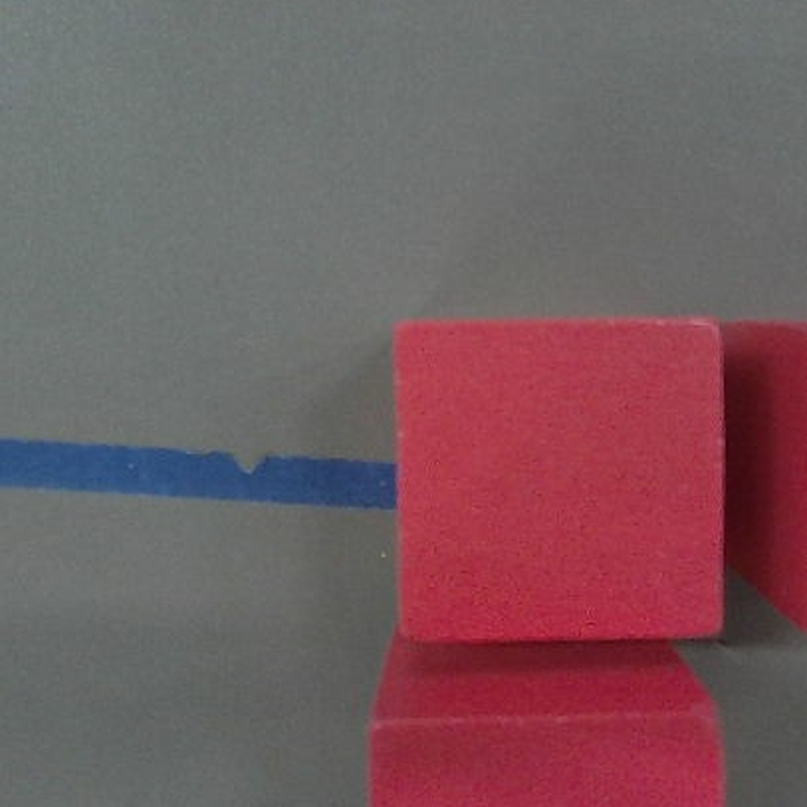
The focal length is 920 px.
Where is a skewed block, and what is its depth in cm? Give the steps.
Location: (500, 742)
Edge pixels: (371, 739), (718, 739)
Apparent span = 718 - 371 = 347 px
Real span ≈ 4.8 cm
Distance = focal length * real span / apparent span = 920 * 4.8 / 347 = 12.7 cm
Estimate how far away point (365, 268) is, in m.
0.189
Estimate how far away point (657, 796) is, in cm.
12.8
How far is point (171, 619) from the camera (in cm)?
19.2
